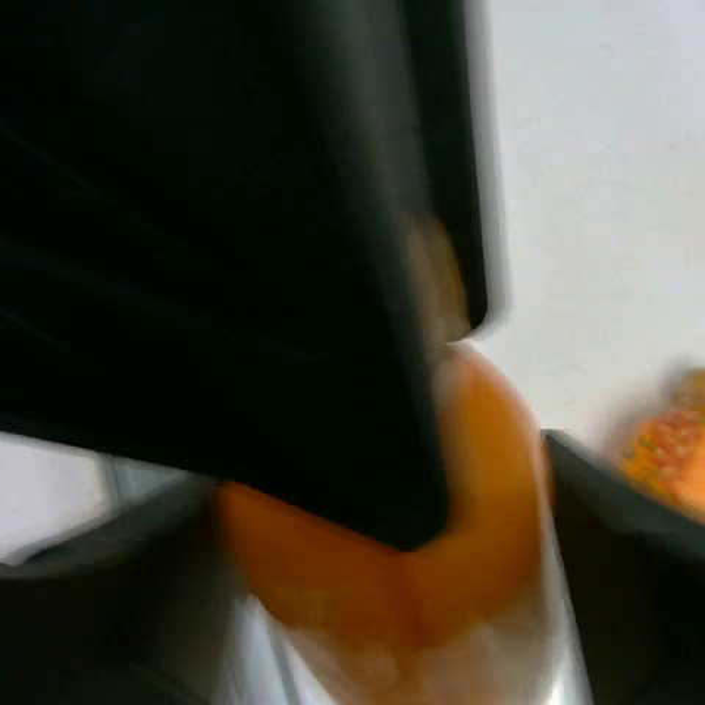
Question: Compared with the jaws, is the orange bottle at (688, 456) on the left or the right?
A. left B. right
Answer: B. right

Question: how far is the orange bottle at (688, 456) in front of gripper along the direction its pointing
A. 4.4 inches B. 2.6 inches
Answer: B. 2.6 inches

